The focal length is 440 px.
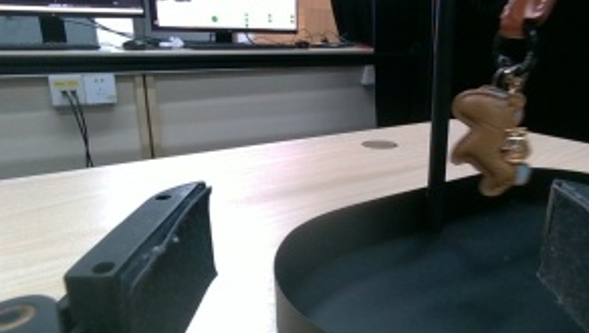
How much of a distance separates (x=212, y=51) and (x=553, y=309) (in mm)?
1336

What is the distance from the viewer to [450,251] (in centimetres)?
27.9

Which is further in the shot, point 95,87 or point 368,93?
point 368,93

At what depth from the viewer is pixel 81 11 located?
5.121 feet

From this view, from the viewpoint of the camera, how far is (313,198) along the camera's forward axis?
1.275 ft

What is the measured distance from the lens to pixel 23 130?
4.134 feet

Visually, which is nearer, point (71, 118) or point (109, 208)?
point (109, 208)

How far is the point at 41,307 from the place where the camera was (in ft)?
0.220

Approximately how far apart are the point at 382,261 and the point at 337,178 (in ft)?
0.593

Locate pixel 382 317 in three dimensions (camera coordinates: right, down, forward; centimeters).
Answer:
(4.4, 7.5, 21.3)

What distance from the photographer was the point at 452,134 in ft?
2.125

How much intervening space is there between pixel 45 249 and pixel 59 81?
109.6 centimetres

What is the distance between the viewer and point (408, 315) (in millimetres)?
214

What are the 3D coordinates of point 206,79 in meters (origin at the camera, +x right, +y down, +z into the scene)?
(-0.280, -0.281, 1.461)

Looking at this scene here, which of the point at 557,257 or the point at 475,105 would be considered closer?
the point at 557,257

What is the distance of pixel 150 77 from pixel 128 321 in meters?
1.415

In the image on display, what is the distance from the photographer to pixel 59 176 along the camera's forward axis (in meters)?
0.472

